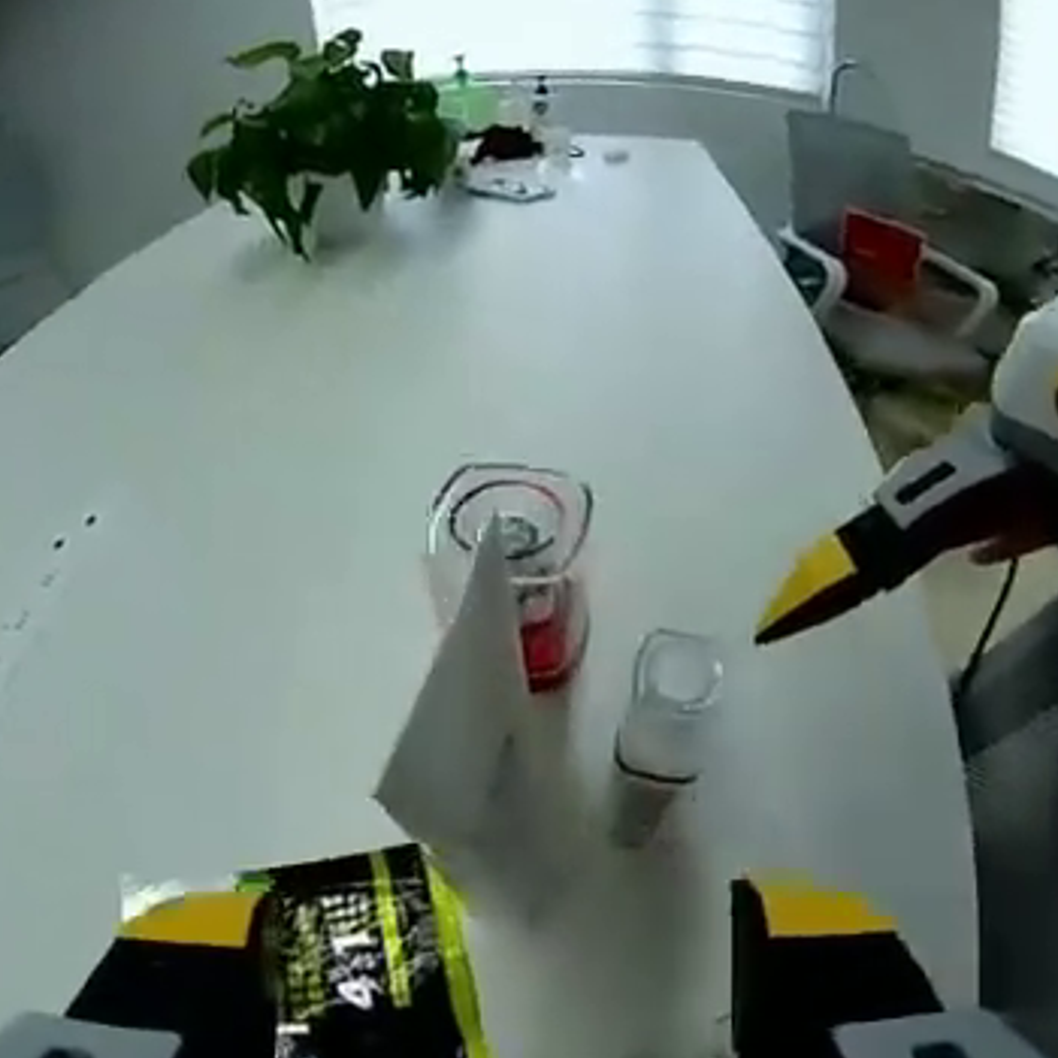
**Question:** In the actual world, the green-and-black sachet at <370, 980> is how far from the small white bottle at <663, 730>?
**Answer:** 16.1 cm

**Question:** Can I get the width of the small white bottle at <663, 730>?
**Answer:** 2.3 cm

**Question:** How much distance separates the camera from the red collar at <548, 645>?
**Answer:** 17.4 cm

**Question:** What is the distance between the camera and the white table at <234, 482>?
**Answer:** 45.2 cm

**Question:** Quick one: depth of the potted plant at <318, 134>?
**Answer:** 61.9 cm

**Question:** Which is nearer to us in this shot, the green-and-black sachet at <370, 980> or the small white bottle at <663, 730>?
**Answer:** the small white bottle

